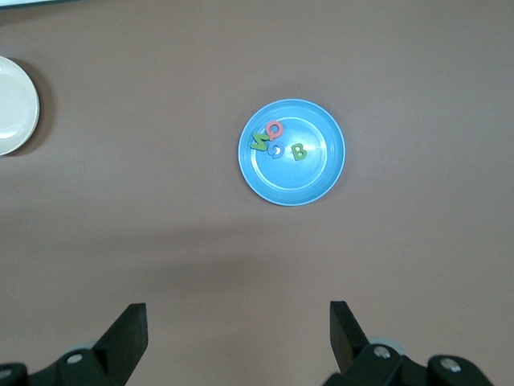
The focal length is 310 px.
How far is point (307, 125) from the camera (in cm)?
59.0
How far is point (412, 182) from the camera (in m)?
0.586
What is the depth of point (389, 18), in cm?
57.5
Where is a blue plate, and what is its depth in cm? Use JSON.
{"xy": [291, 168], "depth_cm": 59.5}
